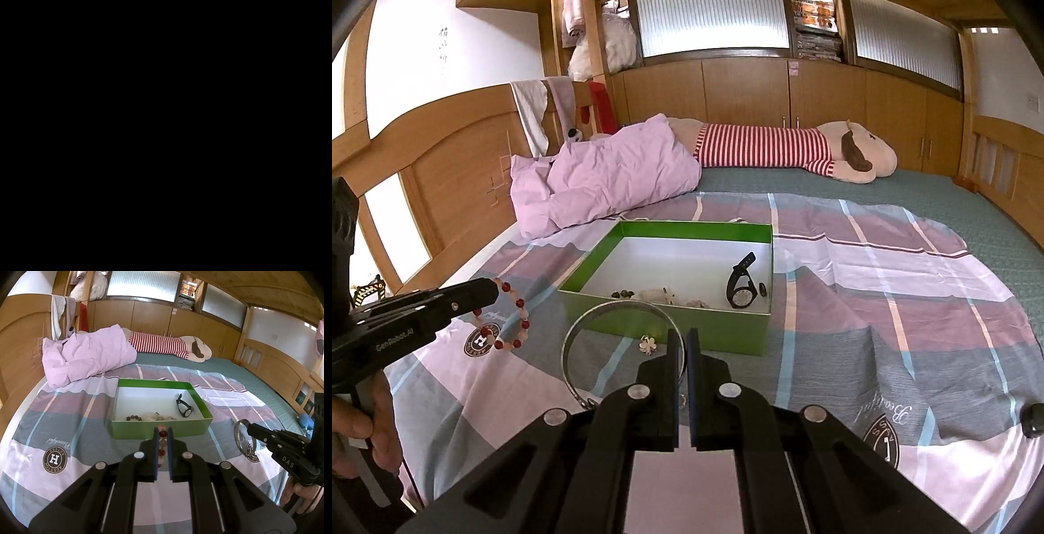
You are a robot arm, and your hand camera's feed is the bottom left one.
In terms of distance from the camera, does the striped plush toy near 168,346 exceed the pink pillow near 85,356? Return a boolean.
True

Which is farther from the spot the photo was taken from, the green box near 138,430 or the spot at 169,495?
The green box near 138,430

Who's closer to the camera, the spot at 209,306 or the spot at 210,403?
The spot at 210,403

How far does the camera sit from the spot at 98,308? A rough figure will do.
Roughly 32 inches

